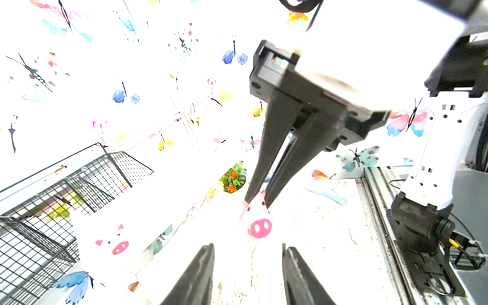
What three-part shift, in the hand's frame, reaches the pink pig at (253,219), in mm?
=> 5 millimeters to the right, 3 millimeters up, 19 millimeters forward
